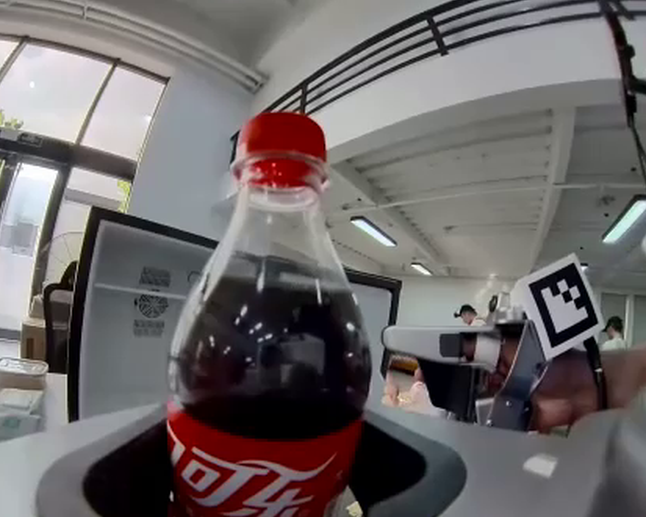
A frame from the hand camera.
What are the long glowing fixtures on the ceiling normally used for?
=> Lighting the room
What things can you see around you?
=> I can see a bottle of dark drink with a red cap, a dark-framed screen, a square black-and-white marker, a hand, large windows, ceiling lights, a black railing and people in the background.
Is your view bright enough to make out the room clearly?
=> Yes, the room is brightly lit by daylight from the windows and ceiling lights, though the far background is a bit soft.
How much is the distance from the bottle near (266,356) to the point at (285,232)? I need it in metres.
=> About 0.04 m.
What's the camera depth reading for the point at (285,232)? I need it in metres.
=> About 0.08 m.
